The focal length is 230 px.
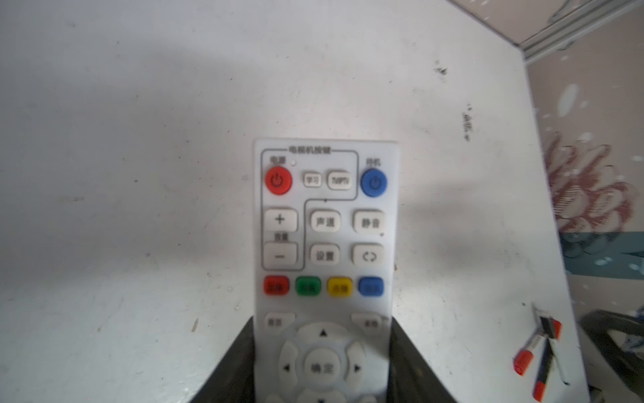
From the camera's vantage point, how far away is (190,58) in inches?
7.20

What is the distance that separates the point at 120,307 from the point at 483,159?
480 millimetres

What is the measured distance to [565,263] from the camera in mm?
516

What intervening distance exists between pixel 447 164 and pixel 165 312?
1.174ft

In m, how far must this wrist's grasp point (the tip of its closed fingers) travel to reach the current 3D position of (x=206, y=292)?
0.11

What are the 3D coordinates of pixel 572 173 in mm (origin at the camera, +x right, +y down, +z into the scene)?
(563, -48, 505)

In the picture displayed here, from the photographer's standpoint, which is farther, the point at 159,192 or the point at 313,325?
the point at 159,192

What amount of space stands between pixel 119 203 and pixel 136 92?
0.08 metres

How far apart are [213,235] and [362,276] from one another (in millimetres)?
136

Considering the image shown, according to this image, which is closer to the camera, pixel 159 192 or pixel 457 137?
pixel 159 192

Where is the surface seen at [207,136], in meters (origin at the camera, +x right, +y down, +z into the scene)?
(-0.090, -0.045, 0.181)

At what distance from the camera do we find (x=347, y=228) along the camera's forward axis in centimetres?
7.3

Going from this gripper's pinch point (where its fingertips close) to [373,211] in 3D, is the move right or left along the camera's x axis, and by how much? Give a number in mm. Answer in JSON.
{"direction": "right", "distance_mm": 18}

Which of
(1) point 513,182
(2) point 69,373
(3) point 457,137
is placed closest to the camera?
(2) point 69,373

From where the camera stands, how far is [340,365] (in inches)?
2.94

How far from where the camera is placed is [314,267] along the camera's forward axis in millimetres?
73

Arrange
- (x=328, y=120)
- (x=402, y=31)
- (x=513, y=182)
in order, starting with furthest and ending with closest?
(x=513, y=182) → (x=402, y=31) → (x=328, y=120)

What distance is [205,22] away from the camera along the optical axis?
0.19 m

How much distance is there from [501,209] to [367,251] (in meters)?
0.42

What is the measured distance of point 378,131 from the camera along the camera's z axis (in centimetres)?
27.1

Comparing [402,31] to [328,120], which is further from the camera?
[402,31]

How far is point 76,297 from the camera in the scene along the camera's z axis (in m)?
0.13

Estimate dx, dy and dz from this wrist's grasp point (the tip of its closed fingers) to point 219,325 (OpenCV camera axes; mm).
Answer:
(-73, 37, 71)

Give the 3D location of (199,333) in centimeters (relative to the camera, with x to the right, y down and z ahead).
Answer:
(-8.5, 9.0, 15.9)

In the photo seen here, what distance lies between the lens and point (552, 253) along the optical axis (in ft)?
1.49

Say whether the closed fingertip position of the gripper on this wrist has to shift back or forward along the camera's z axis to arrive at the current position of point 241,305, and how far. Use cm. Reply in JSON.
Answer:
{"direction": "forward", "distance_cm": 8.0}

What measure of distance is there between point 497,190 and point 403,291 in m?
0.27
